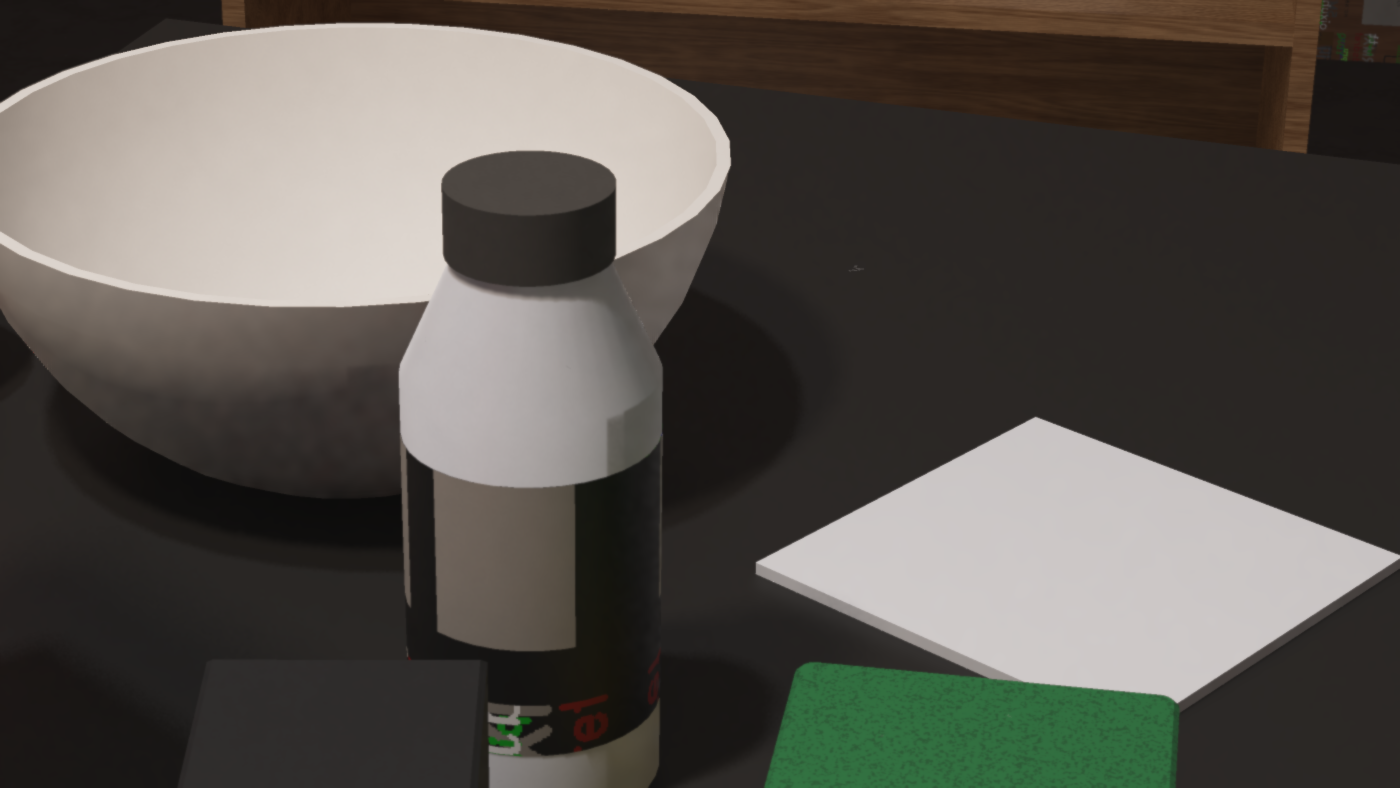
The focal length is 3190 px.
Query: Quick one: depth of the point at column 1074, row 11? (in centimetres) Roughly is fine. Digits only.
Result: 170
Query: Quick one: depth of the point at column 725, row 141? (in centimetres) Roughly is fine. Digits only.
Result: 70
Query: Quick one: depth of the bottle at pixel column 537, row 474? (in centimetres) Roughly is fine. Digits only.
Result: 54
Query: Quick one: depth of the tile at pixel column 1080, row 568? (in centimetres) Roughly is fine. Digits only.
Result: 66
